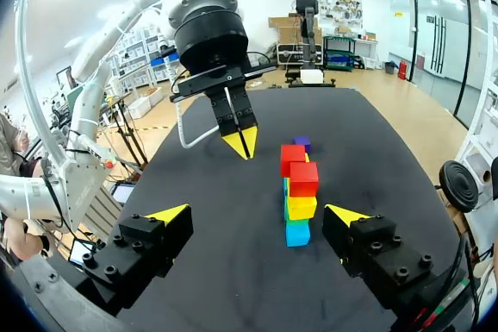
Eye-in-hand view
(1) What width must the gripper clear to close on the red cube at [303, 179]? Report lengths in cm. Answer in JSON.
Solution: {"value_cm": 3.1}
(2) distance camera the blue cube at [297, 234]
Report lengths in cm. Answer in JSON.
Solution: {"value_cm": 22.0}
(3) Camera distance of the purple cube at [305, 139]? Report lengths in cm. Answer in JSON.
Solution: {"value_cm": 39.0}
